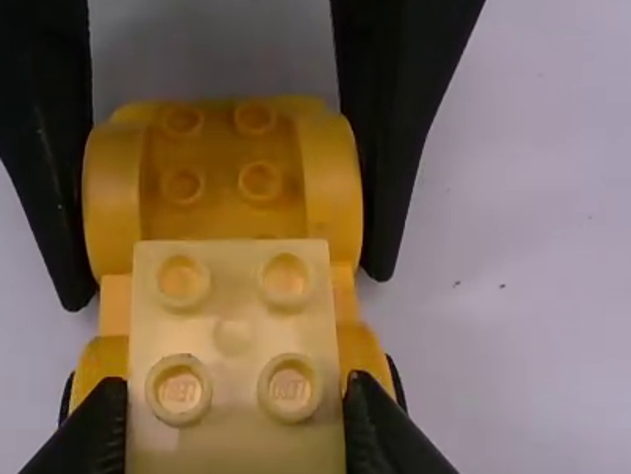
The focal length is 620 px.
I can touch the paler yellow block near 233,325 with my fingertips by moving 0.0 cm left, 1.1 cm up and 0.6 cm forward.
